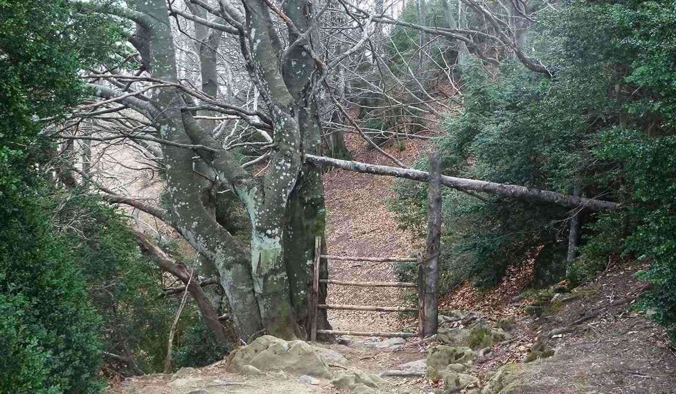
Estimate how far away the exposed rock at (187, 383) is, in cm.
566.0
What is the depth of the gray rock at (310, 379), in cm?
553.9
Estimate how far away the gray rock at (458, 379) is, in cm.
526.2
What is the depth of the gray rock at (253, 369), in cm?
582.2
